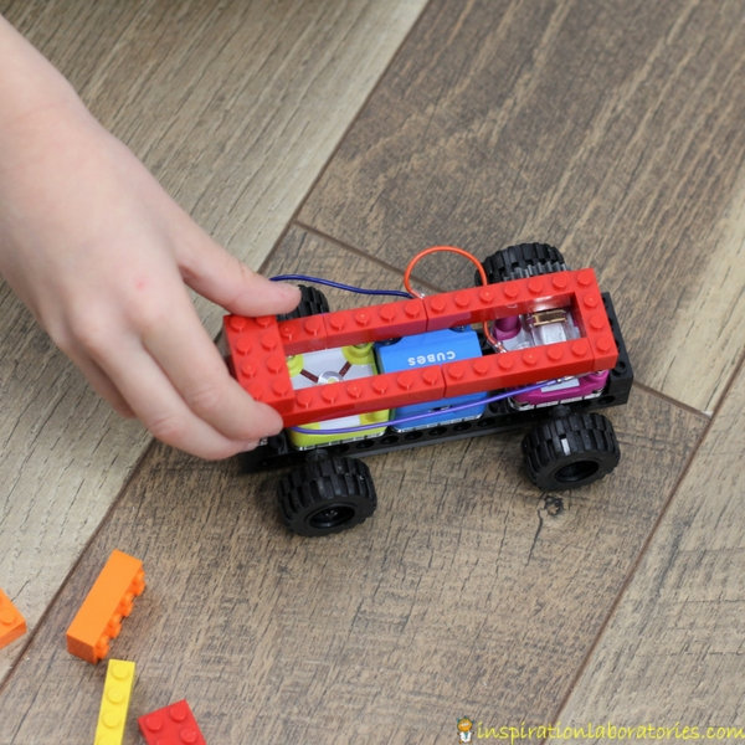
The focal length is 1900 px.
Need depth of the orange lego brick at [106, 607] from the camera. Round it. Don't use digits.

fifty-six centimetres

how far away is the orange wire at [461, 253] from the camera in this shot
Round it. Don't use digits.

sixty centimetres

How far back from the lens is the blue circuit cube? Round it. Don't use digits.

fifty-seven centimetres

Could you work out the distance between the lego car chassis at [436, 381] and the orange wire at [461, 253]? Round it. Don't use digits.

six centimetres

depth from camera for the blue wire at [428, 412]
Round it. Don't use digits.

fifty-seven centimetres

What's the distance from my viewpoint to the lego car chassis? Round it. Don't use digits.

fifty-five centimetres

